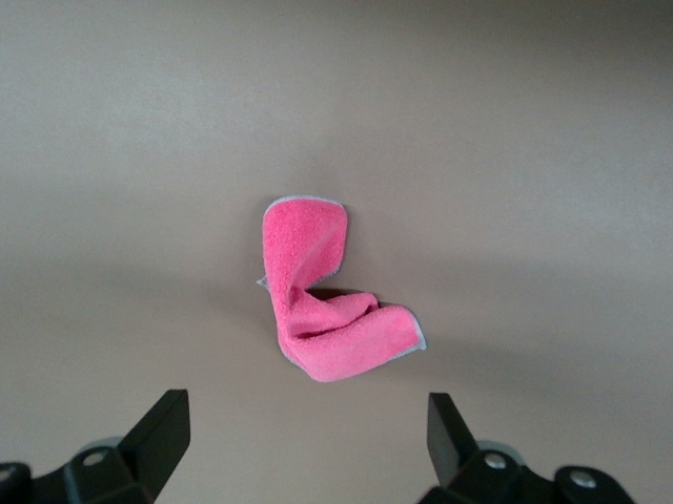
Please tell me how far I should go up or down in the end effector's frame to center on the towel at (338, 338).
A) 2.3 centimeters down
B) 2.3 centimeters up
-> A
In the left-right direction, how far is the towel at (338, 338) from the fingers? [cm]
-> 1.1 centimeters right
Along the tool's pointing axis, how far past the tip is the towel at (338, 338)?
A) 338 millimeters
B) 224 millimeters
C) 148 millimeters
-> C
